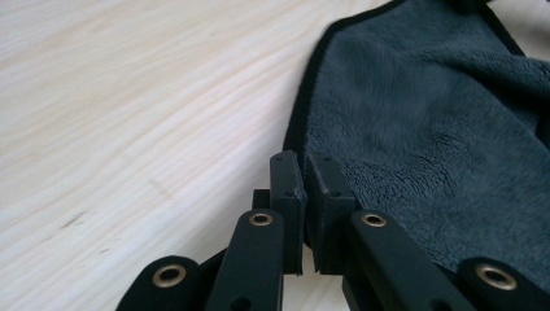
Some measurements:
sensor-to-point at <187, 245> distance (centimetres) = 15
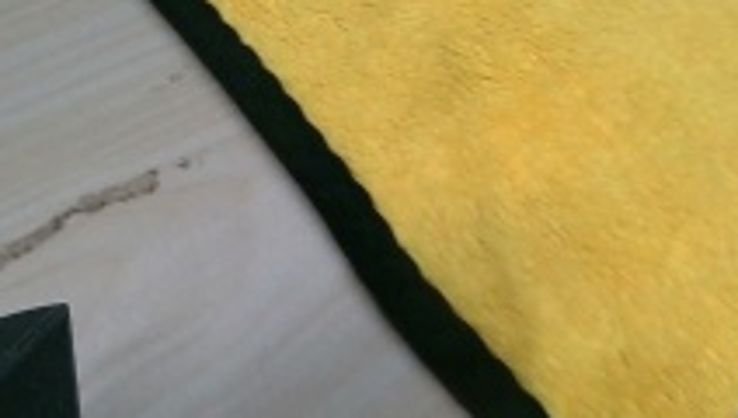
sensor-to-point at <603, 1> distance (centimetres) = 20
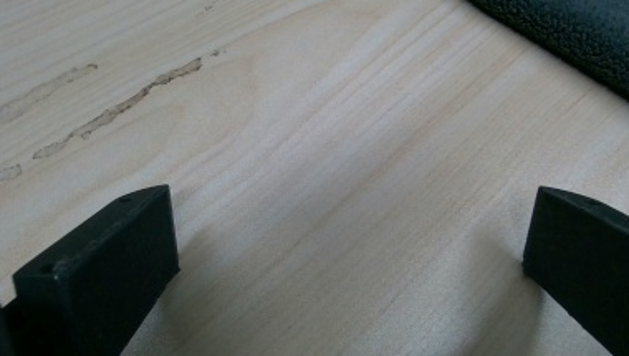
sensor-to-point at <338, 221> distance (centimetres) = 10
